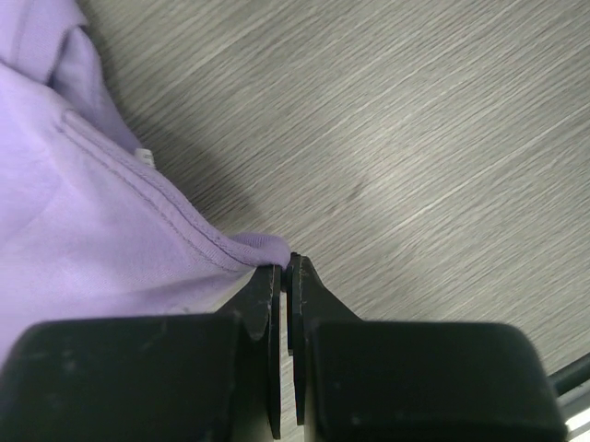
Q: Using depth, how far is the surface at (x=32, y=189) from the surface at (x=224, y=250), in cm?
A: Around 11 centimeters, point to point.
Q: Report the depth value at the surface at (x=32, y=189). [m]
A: About 0.19 meters.
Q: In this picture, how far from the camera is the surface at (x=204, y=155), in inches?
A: Looks like 8 inches.
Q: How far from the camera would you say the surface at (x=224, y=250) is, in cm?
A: 16 centimeters from the camera.
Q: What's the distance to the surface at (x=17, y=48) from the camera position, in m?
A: Looks like 0.17 meters.
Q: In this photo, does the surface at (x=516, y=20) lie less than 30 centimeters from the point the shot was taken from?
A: yes
